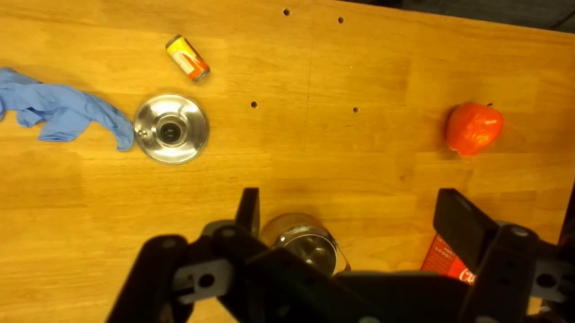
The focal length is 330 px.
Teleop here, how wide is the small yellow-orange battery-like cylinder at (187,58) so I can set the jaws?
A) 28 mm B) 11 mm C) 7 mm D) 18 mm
A
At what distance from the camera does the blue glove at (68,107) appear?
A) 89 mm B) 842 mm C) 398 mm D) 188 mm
C
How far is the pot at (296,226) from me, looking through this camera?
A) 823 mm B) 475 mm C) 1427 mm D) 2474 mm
B
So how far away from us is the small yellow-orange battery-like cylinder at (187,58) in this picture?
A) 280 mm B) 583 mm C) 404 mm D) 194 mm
C
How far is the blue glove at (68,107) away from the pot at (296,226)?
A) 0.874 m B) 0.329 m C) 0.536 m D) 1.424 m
B
